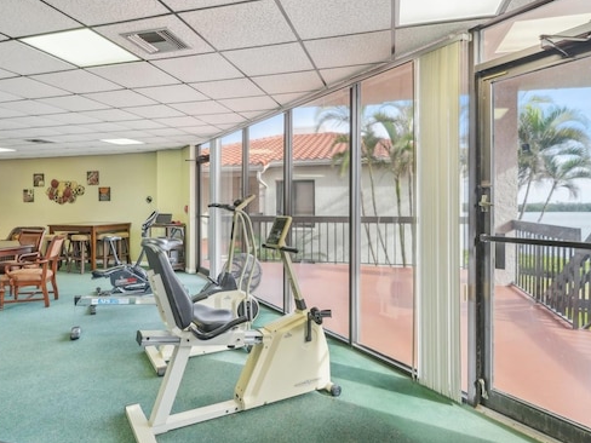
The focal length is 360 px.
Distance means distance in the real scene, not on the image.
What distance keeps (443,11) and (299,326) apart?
7.14 ft

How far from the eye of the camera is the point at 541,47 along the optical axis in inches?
79.0

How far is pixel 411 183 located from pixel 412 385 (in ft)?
4.98

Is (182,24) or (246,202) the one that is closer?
(182,24)

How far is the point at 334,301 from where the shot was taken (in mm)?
4112

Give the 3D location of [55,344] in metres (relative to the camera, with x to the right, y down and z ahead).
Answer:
(-2.34, 1.19, 3.35)

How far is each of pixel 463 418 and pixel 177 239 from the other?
572 cm

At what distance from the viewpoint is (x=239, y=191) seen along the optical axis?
5693 mm

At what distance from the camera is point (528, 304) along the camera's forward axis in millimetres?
2470

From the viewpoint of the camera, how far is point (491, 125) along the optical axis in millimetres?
2384

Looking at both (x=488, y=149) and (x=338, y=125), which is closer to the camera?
(x=488, y=149)

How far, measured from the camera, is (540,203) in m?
2.25

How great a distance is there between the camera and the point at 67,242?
7679mm

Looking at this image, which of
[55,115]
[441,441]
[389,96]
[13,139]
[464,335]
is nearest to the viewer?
[441,441]

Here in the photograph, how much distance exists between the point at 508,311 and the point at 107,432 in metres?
2.64

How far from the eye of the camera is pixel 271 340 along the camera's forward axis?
243cm

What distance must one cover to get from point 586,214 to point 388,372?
175cm

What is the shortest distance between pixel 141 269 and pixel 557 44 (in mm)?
4687

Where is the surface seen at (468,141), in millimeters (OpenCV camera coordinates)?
(1153, -546, 2478)

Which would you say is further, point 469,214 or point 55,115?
point 55,115

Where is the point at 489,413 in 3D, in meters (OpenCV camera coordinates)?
(1.23, 1.22, 2.41)

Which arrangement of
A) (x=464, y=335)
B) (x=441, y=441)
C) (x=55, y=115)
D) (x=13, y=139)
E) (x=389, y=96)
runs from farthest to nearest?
(x=13, y=139), (x=55, y=115), (x=389, y=96), (x=464, y=335), (x=441, y=441)

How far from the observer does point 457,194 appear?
2477 mm
